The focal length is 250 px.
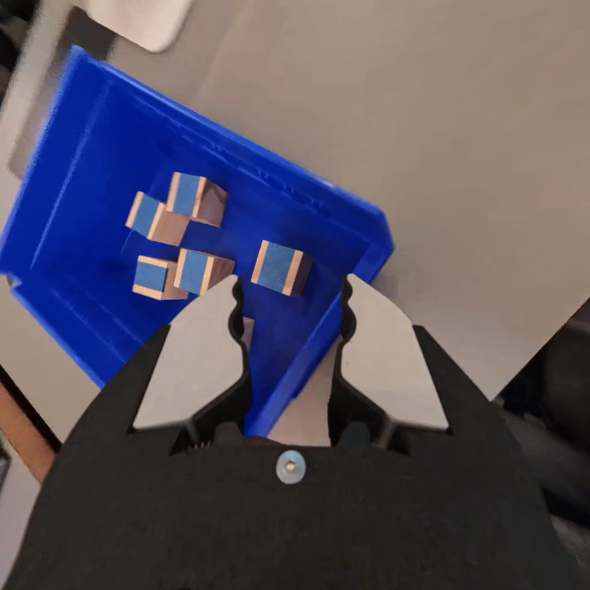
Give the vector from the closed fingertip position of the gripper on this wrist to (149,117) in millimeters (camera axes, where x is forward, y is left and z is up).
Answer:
(95, 139, 161)

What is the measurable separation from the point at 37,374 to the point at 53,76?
441 mm

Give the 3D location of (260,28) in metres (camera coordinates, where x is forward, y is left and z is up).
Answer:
(0.261, 0.036, 0.281)

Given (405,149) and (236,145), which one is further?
(405,149)

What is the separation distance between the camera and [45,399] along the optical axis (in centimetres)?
37.1

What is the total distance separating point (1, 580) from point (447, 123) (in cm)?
82.4

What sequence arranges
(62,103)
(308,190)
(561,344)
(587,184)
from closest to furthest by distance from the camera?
(308,190) < (587,184) < (62,103) < (561,344)

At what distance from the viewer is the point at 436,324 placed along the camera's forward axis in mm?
212

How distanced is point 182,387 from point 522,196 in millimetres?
264

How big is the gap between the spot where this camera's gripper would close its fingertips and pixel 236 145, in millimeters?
96

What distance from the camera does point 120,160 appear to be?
26.5 cm

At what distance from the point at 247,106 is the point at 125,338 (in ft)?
0.89

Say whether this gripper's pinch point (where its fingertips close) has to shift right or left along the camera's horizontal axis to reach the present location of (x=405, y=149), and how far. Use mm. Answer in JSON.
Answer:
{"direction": "right", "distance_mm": 99}

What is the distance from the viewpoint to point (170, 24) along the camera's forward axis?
29.2 centimetres

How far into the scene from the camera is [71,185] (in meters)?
0.24

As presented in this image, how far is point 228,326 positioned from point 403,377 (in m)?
0.06

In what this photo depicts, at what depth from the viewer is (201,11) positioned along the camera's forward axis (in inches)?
11.17

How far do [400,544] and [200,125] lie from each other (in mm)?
218

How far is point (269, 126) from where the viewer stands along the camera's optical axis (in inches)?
10.18

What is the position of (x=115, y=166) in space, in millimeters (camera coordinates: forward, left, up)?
(264, 192, 137)

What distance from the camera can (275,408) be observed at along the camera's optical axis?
203 millimetres

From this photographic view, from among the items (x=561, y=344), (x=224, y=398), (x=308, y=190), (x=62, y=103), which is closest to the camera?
(x=224, y=398)

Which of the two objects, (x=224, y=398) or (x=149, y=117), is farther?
(x=149, y=117)

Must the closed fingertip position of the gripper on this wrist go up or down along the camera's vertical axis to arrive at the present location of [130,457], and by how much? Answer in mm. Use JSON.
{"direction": "down", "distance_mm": 45}

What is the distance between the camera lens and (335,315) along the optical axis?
0.614 ft

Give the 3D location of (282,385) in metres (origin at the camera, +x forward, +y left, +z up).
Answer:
(0.201, 0.010, -0.073)
